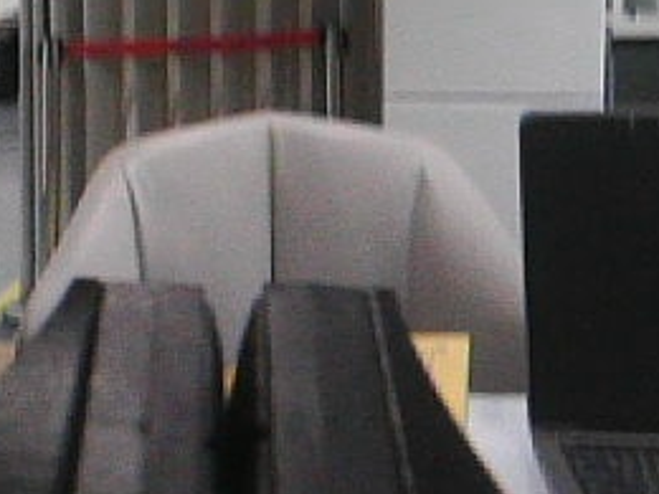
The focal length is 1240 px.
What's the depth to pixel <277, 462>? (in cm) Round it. 9 cm
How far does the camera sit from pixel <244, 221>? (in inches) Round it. 48 in
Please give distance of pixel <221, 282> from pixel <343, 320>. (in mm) 1096 mm
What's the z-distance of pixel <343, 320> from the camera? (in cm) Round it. 11 cm
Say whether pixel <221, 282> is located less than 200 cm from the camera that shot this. Yes
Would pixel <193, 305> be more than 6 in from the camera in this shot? No
